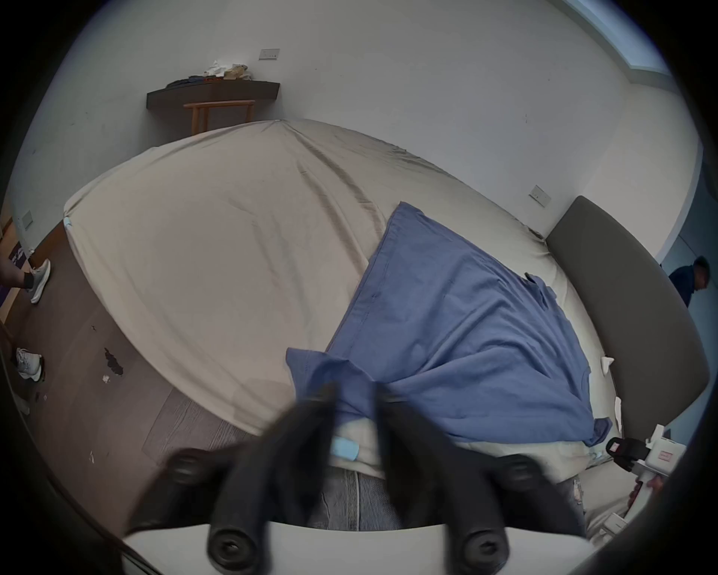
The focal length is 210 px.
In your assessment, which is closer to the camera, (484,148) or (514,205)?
(484,148)

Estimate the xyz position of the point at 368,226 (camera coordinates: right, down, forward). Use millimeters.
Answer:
(18, -112, 375)

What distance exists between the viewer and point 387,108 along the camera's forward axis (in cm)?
101.6

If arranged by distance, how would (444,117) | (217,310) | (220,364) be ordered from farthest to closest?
1. (444,117)
2. (217,310)
3. (220,364)

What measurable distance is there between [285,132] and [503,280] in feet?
3.223

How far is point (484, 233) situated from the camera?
24.33 inches

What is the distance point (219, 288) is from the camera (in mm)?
203

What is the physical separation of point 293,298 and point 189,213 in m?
0.241

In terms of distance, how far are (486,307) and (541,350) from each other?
0.164m

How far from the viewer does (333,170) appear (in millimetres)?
523

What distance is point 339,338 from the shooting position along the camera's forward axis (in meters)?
0.214

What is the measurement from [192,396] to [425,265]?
0.357 metres

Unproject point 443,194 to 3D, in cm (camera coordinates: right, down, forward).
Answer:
(33.1, -36.7, 74.1)

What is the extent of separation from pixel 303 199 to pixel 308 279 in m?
0.201

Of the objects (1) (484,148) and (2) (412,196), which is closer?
(2) (412,196)

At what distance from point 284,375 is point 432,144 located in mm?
1461

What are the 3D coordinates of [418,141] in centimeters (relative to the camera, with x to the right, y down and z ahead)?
(37.9, -93.7, 111.7)

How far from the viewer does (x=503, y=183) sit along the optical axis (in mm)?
1103

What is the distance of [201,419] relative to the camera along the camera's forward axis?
11.9 centimetres

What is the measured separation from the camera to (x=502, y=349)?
0.820 feet

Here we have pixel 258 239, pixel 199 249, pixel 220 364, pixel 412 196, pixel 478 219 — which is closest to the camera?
pixel 220 364

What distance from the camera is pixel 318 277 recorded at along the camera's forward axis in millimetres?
260

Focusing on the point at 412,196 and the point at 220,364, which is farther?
the point at 412,196
